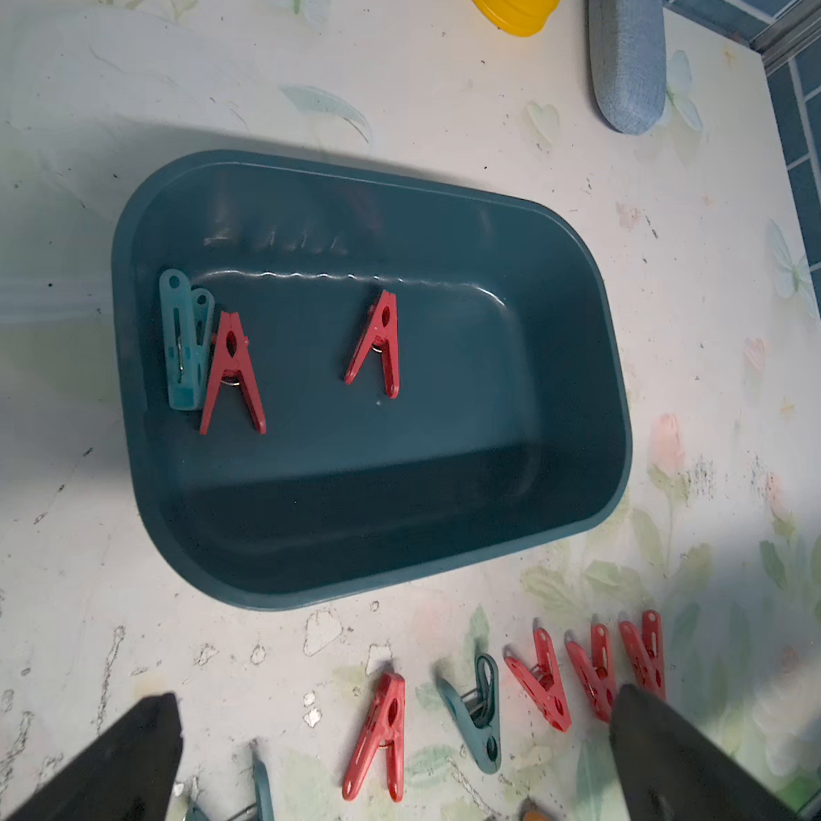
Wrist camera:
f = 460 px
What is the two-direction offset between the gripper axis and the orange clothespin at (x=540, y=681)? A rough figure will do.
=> right: 89 millimetres, then down: 170 millimetres
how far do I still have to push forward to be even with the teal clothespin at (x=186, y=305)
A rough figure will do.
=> approx. 142 millimetres
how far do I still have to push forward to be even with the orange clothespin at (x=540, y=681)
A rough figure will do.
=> approx. 128 millimetres
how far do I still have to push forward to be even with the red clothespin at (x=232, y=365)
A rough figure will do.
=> approx. 147 millimetres
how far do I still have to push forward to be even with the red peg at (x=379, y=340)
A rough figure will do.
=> approx. 191 millimetres
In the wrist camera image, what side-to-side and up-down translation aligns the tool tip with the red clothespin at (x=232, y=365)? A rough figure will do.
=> left: 78 millimetres, then up: 15 millimetres
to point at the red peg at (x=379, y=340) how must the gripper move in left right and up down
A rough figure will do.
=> left: 10 millimetres, then up: 13 millimetres
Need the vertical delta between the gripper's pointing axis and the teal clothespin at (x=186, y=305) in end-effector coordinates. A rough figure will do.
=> up: 42 millimetres
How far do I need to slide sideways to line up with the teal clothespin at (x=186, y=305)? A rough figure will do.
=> left: 92 millimetres
